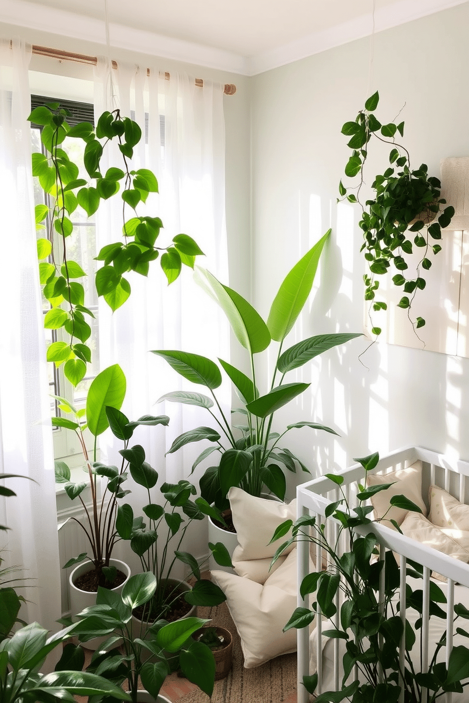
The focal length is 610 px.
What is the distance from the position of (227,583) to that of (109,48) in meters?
2.13

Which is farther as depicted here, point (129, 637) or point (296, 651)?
point (296, 651)

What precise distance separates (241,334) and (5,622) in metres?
1.58

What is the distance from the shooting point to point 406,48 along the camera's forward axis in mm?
2338

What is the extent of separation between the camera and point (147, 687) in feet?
5.14

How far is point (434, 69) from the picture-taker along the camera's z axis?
2.25 metres

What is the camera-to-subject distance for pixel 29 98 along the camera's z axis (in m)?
2.29

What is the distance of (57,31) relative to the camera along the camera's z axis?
2.42m

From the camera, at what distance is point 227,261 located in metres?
3.00

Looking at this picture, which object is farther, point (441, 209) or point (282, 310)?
point (282, 310)

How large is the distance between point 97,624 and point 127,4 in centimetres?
215

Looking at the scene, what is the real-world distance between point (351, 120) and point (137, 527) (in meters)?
1.90

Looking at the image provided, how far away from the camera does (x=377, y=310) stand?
2400 mm

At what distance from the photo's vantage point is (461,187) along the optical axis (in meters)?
2.17

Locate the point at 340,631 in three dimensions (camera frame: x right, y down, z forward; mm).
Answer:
(303, 806, 1757)

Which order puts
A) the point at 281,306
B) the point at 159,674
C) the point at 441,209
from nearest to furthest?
the point at 159,674 → the point at 441,209 → the point at 281,306

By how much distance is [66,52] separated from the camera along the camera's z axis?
2.38 meters

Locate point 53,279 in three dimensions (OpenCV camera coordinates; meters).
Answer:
(-0.63, -0.25, 2.14)

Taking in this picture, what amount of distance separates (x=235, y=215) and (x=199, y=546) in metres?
1.71

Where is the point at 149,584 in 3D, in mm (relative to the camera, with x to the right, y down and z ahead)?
(-248, 681, 1790)

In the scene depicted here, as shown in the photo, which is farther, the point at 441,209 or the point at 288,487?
the point at 288,487

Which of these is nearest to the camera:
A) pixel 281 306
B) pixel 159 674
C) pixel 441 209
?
pixel 159 674

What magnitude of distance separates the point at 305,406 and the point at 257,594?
0.95 meters
